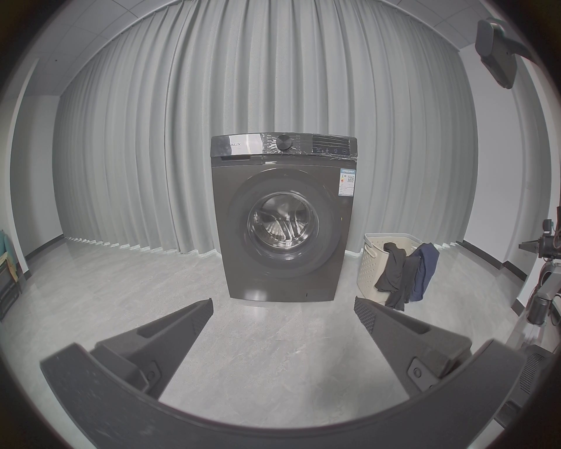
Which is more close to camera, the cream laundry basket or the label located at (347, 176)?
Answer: The label
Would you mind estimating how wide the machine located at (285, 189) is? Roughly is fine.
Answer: 579 millimeters
